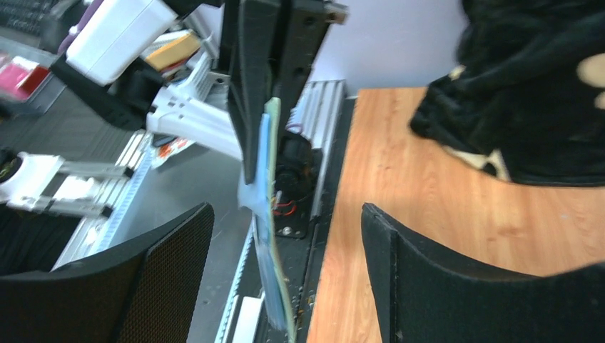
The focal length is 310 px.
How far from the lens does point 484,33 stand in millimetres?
436

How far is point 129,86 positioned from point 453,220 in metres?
0.532

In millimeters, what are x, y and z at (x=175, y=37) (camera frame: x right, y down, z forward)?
(-367, -389, 900)

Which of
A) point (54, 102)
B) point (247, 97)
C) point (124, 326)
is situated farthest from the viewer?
point (54, 102)

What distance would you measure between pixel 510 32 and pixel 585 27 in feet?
0.262

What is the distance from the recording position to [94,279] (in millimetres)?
63

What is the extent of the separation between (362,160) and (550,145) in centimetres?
29.9

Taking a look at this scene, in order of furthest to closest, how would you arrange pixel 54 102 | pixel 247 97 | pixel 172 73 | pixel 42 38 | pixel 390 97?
pixel 54 102 > pixel 172 73 > pixel 390 97 > pixel 42 38 > pixel 247 97

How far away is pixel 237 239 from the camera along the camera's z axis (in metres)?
0.597

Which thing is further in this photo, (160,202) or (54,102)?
(54,102)

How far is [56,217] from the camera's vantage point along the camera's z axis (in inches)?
34.46

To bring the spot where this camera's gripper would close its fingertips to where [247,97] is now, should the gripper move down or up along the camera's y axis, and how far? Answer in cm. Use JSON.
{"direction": "up", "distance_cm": 6.6}

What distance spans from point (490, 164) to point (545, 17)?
0.231 meters

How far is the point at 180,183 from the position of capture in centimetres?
72.0

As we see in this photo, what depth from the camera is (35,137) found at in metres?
2.627

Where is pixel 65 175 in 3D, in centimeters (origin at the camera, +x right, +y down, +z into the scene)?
(-65.6, 1.6, 85.0)

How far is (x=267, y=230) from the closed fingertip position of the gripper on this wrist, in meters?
0.049

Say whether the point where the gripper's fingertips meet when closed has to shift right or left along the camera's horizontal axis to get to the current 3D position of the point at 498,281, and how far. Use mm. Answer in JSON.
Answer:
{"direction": "right", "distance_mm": 37}

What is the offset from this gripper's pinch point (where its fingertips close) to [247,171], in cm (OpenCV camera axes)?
(-3.1, -1.8, 7.0)

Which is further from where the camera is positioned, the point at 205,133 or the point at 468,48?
the point at 468,48

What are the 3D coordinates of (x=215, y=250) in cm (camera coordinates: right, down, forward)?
(-16.5, 15.8, 59.8)

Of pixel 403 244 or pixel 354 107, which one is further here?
pixel 354 107

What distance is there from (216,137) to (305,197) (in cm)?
21.4

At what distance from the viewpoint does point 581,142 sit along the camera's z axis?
0.433 meters

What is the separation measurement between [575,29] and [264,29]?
374 millimetres

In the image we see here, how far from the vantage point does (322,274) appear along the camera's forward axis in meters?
0.518

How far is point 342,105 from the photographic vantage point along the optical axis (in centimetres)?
73.7
